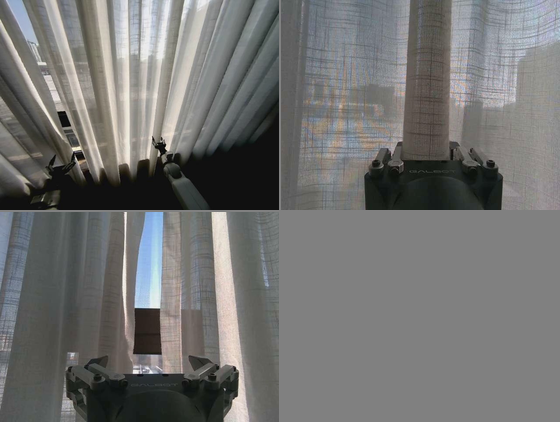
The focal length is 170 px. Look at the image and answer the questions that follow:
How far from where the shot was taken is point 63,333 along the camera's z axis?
0.408m

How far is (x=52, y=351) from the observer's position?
393mm

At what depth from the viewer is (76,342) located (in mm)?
411
